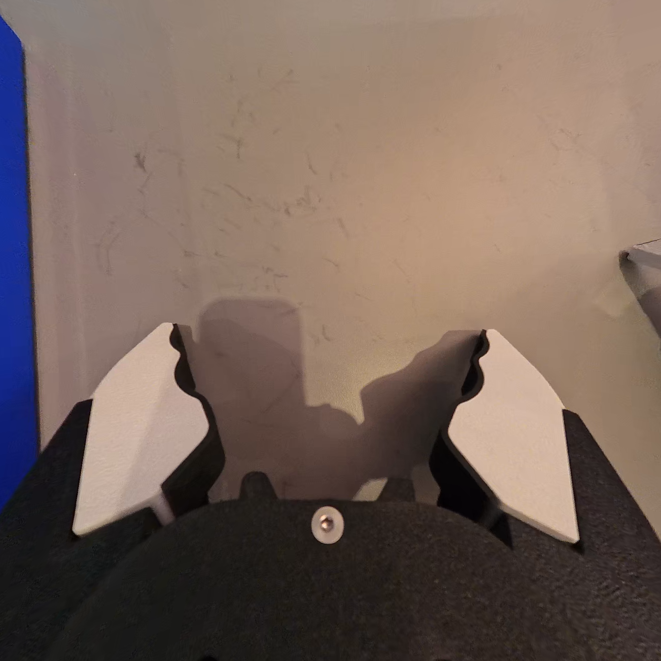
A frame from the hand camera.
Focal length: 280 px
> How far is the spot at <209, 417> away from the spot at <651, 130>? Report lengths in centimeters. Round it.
26 centimeters
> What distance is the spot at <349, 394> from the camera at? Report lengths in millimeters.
131 millimeters
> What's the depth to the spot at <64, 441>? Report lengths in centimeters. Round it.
7 centimeters
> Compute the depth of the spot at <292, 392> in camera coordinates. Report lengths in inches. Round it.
5 inches
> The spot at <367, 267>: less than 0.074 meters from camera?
no
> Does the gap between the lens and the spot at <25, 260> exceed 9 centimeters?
yes
